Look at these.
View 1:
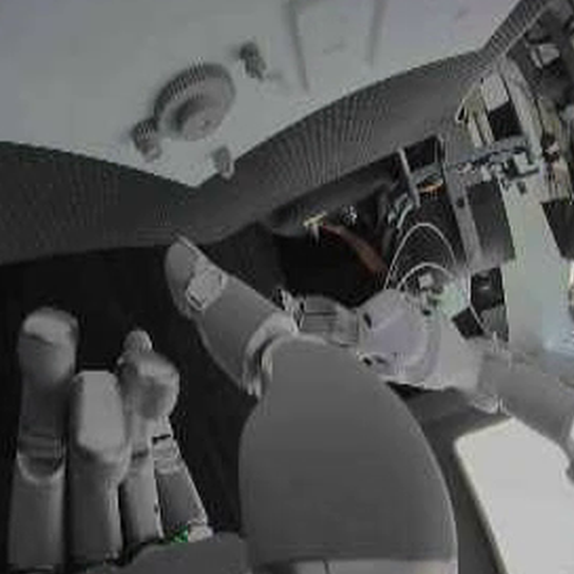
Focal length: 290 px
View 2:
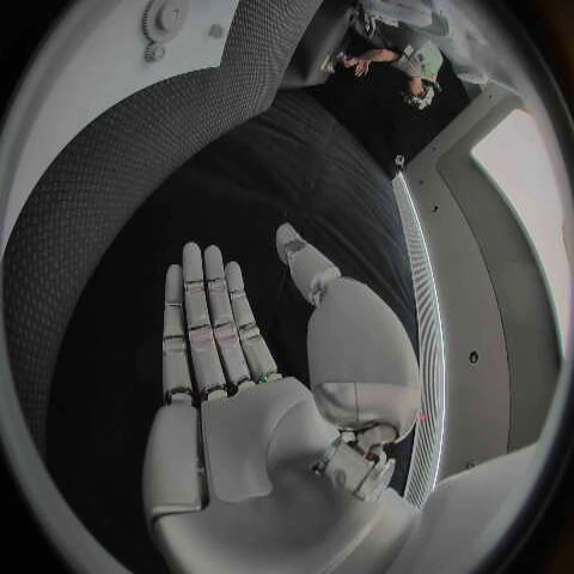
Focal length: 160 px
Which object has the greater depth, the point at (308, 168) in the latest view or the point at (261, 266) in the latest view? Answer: the point at (308, 168) in the latest view
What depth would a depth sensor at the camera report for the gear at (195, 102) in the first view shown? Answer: 7.1in
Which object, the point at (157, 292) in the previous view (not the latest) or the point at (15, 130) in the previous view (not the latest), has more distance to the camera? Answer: the point at (157, 292) in the previous view (not the latest)
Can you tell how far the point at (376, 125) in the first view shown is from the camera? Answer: 18.2in
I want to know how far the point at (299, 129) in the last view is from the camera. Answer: 50.2in
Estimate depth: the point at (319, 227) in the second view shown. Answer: 39.9in
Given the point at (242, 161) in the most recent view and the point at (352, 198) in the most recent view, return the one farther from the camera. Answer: the point at (352, 198) in the most recent view
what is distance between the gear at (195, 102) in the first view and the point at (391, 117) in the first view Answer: 14.7in
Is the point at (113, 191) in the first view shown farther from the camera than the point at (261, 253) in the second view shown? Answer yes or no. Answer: no
